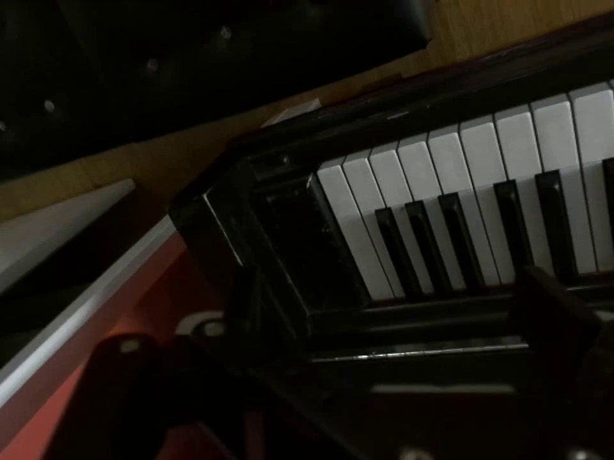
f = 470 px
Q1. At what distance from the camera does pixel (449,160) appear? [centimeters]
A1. 35.5 cm

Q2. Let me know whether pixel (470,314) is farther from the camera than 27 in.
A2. nope

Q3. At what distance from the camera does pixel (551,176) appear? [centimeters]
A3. 34.0 cm

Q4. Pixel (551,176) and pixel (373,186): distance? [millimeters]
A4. 129 mm

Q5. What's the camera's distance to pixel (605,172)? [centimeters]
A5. 32.9 cm

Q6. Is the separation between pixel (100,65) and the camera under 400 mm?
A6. nope

